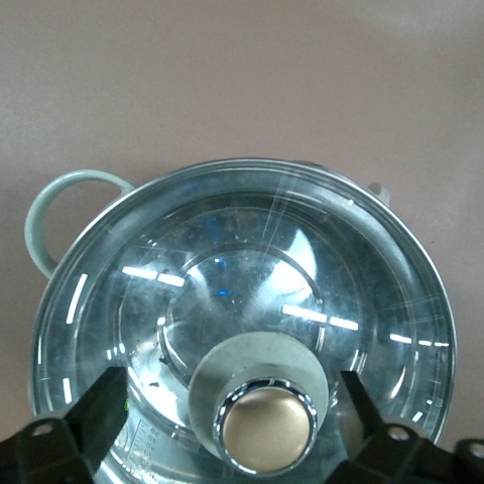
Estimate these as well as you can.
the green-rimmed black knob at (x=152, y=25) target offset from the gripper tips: not in frame
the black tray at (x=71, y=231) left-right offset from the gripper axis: no black tray in view
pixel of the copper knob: (x=266, y=428)
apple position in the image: no apple visible
